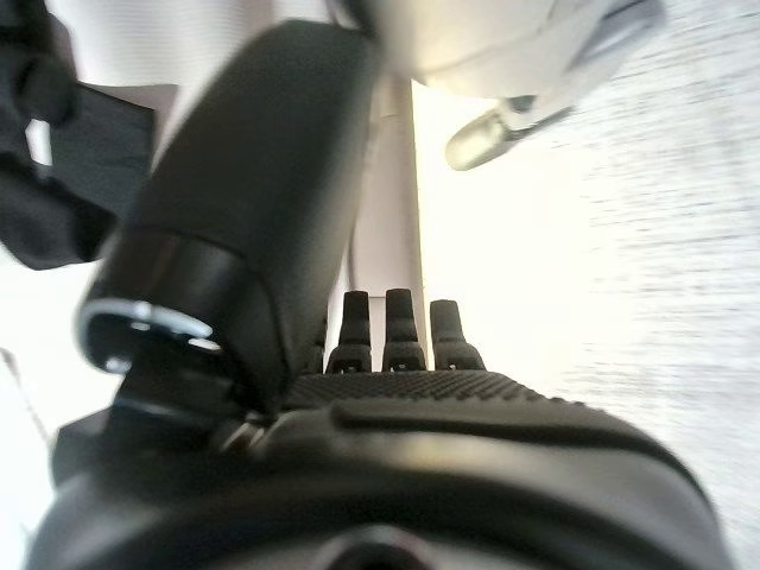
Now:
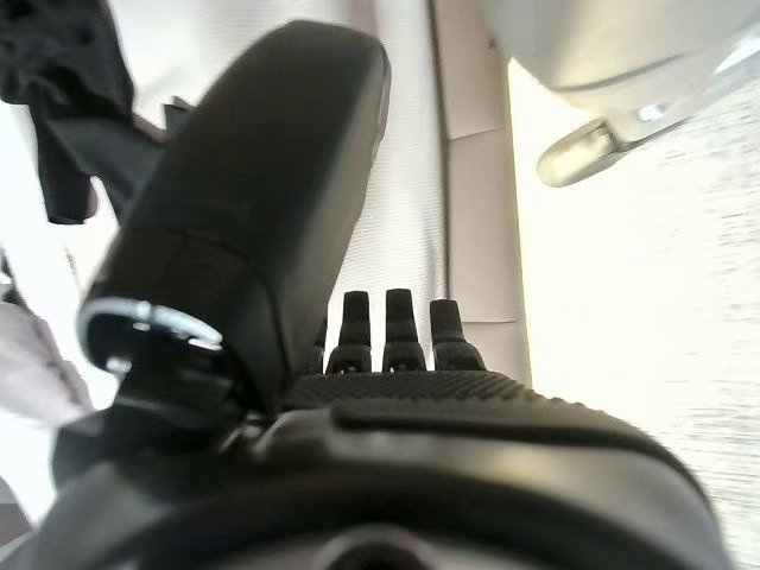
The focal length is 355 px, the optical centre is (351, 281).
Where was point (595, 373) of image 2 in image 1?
[491, 337]
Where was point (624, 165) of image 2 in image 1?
[516, 153]
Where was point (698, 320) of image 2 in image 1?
[572, 290]
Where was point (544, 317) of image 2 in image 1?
[450, 289]
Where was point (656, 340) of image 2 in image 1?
[539, 307]
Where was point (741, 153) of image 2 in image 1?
[611, 145]
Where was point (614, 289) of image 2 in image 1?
[507, 263]
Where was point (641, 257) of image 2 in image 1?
[529, 235]
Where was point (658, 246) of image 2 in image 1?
[542, 226]
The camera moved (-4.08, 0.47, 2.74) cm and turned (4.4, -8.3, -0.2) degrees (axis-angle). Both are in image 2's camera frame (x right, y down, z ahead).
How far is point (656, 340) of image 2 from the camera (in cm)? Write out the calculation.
Match in image 1: (539, 307)
Lens distortion: small
With the camera's turn undone = (539, 307) rotated by (-4.4, 8.3, 0.2) degrees = (613, 339)
Shift in x = 613 - 656 = -43 px
Pixels from centre = 613 - 351 = 262 px
Depth = (focal length * move right - pixels from centre * move ahead) / shift = (355 * (-4.08) - 262 * 2.74) / (-43) = (-1448.4 - 717.88) / (-43) = -2166.28 / (-43) = 50.4 cm
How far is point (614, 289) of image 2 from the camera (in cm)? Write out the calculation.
Match in image 1: (507, 263)
Lens distortion: small
With the camera's turn undone = (507, 263) rotated by (-4.4, 8.3, 0.2) degrees = (573, 291)
Shift in x = 573 - 614 = -41 px
Pixels from centre = 573 - 351 = 222 px
Depth = (focal length * move right - pixels from centre * move ahead) / shift = (355 * (-4.08) - 222 * 2.74) / (-41) = (-1448.4 - 608.28) / (-41) = -2056.68 / (-41) = 50.2 cm
